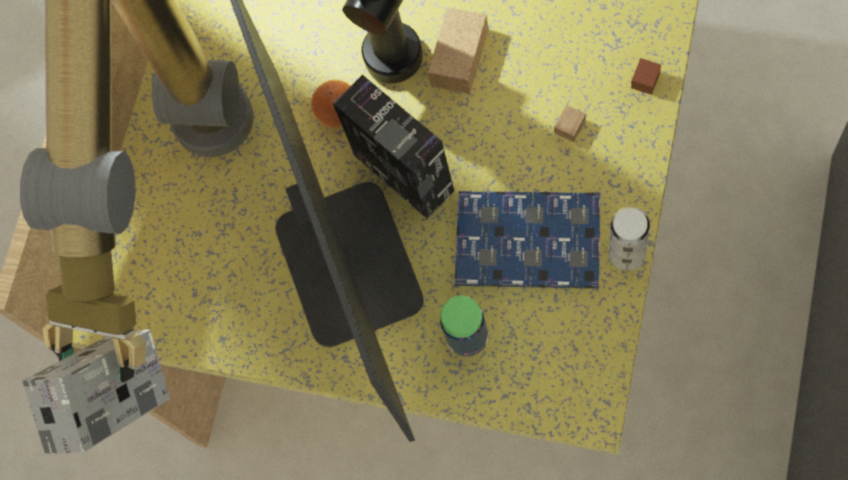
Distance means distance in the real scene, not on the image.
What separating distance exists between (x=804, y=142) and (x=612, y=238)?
45.92 inches

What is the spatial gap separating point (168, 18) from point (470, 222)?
52.7 cm

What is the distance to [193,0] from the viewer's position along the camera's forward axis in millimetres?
2191

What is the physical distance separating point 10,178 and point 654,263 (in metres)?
1.426

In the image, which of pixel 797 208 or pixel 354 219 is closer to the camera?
pixel 354 219

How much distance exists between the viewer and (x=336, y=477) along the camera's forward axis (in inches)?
109.00

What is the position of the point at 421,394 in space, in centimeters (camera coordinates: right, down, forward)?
(-0.4, 21.9, 194.6)

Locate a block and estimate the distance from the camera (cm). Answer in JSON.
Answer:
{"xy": [570, 123], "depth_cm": 202.8}

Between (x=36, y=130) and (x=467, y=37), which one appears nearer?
(x=467, y=37)

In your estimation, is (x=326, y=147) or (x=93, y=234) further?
(x=326, y=147)

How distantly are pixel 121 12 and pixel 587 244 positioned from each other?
72.3 cm

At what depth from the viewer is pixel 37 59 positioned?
3152mm

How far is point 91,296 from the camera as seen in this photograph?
5.316ft

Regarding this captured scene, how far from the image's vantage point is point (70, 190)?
156.2 centimetres

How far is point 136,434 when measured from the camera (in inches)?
111.92

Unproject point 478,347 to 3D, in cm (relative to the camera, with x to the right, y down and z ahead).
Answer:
(7.6, 15.0, 192.4)

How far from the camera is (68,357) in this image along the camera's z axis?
1.691m

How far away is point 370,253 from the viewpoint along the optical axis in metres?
2.011
